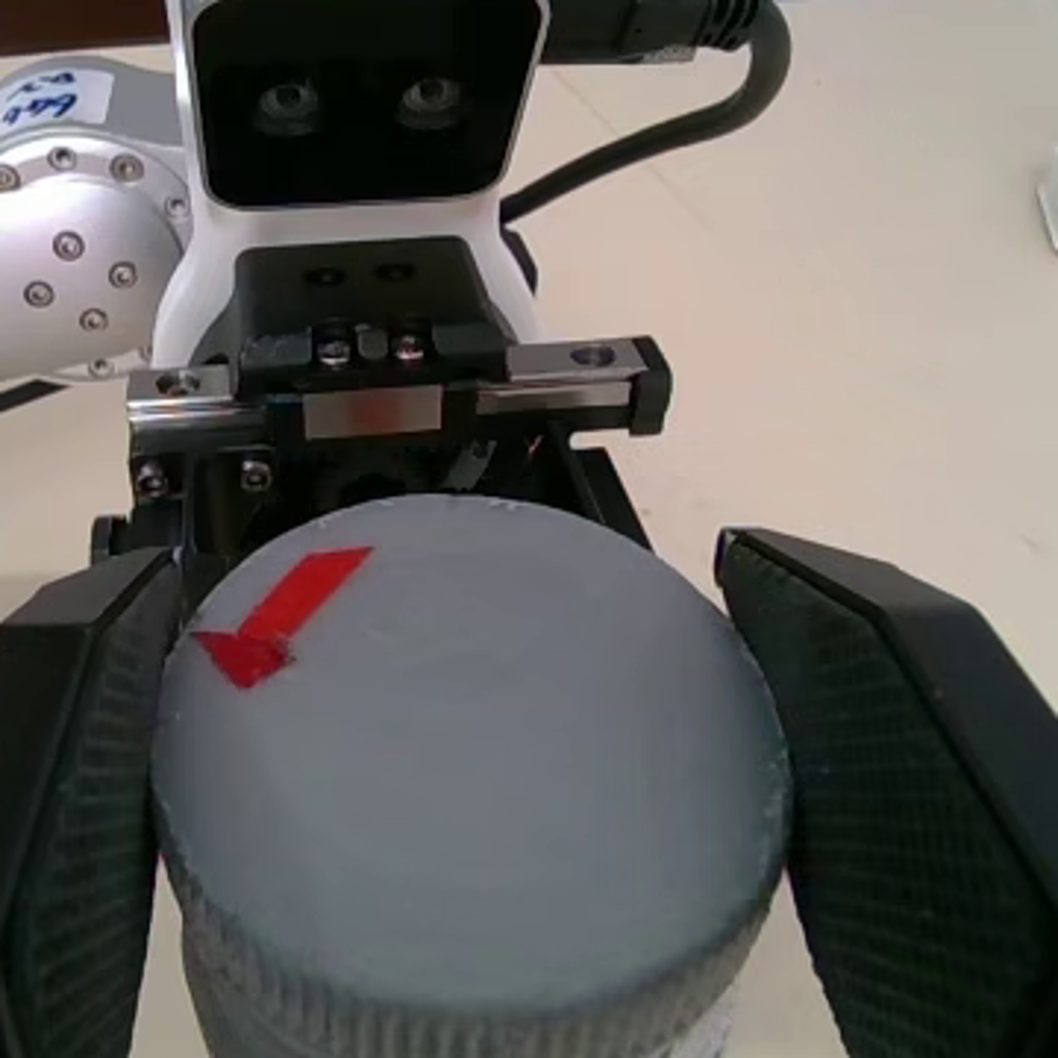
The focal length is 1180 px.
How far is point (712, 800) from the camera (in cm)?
8.3
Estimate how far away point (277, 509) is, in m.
0.17
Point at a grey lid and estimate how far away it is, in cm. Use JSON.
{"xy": [477, 844], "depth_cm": 7.9}
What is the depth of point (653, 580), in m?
0.10
